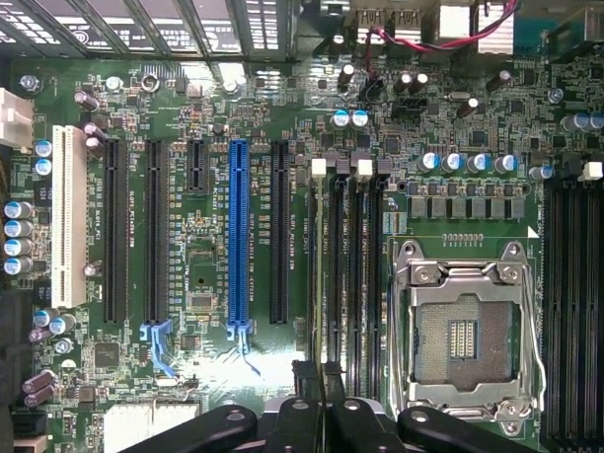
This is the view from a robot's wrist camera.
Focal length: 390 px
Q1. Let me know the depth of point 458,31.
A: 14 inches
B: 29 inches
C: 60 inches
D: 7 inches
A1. D

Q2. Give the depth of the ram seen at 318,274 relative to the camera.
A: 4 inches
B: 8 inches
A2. B

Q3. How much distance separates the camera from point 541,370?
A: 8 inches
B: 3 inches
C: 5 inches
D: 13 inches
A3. A

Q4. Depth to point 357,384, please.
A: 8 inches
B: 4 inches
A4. A

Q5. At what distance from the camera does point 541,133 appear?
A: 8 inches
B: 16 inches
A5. A

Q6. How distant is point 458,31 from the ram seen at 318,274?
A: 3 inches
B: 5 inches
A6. B

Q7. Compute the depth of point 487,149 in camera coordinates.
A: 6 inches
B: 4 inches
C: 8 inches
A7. C

